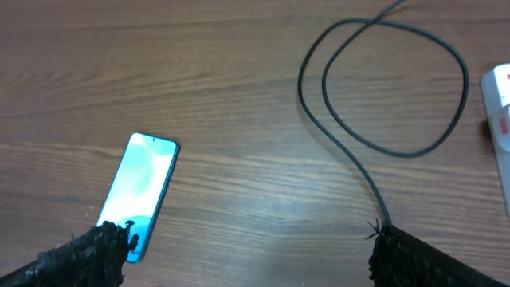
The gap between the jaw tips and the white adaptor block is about 354mm.
